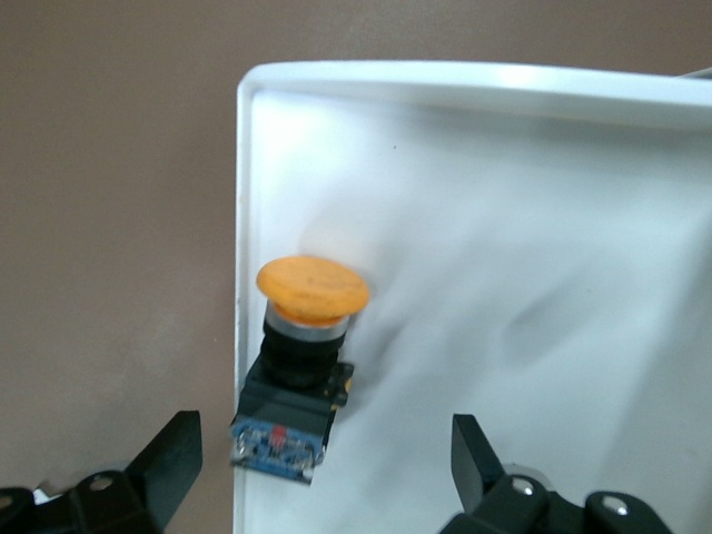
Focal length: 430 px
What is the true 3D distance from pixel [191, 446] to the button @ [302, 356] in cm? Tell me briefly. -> Just about 4.9 centimeters.
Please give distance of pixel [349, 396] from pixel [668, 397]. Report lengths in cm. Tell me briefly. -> Roughly 13.5 centimeters in a straight line.
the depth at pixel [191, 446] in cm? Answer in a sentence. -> It's about 14.3 centimeters away.
